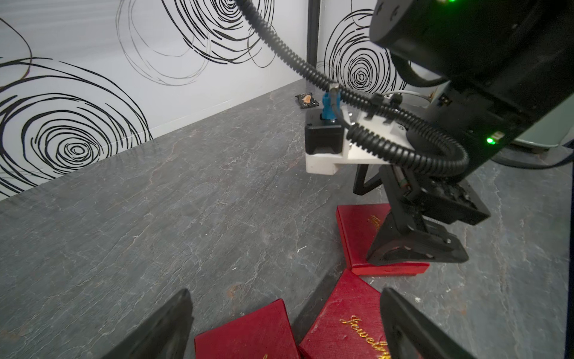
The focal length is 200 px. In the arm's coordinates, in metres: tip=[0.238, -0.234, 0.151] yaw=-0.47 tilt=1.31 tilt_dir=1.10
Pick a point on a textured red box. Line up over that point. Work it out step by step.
Textured red box: pixel (258, 335)
Spot straight below the gripper: (288, 351)
Gap right in the picture ≈ -0.026 m
Gap up in the picture ≈ 0.010 m
Picture right, in the arm's axes = (cos(yaw), sin(yaw)) = (cos(-0.47), sin(-0.47)) = (0.892, -0.453)
Picture up, in the arm's axes = (-sin(yaw), cos(yaw)) = (0.453, 0.892)
Move = gap right · picture right + gap up · picture up = -0.026 · (0.892, -0.453) + 0.010 · (0.453, 0.892) = (-0.019, 0.021) m
Goal = tip + move = (0.238, -0.234) + (-0.019, 0.021) = (0.219, -0.213) m
Length of the move = √((-0.019)² + 0.021²) = 0.028 m
Lined up before moving (within 0.02 m)? 0.028 ≥ 0.02, so no
